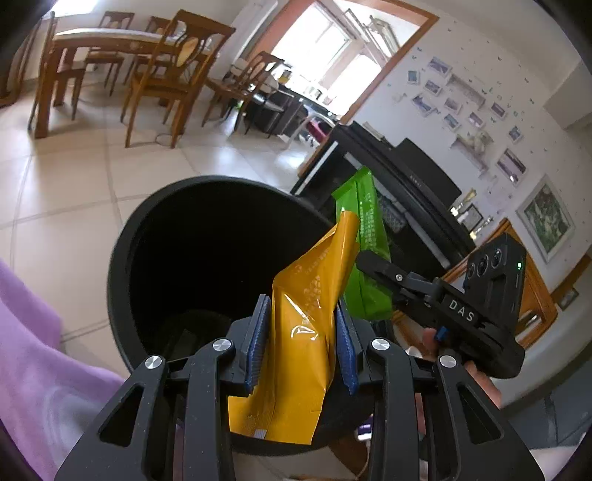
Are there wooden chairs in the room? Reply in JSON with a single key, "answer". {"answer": "yes"}
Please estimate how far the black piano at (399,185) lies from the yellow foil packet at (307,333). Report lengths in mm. 1548 mm
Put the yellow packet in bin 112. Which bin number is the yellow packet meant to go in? Bin 112
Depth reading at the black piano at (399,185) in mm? 1416 mm
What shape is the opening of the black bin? The opening of the bin is round.
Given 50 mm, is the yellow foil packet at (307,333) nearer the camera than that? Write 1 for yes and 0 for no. 0
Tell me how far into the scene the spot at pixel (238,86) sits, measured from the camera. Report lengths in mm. 2123 mm
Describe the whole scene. A gripper holds a shiny yellow packet over a black bin, and a second gripper on the right holds a green packet. Behind them is a bright room with a pale tiled floor, a dining table and wooden chairs. Many small pictures hang on the white wall to the right.
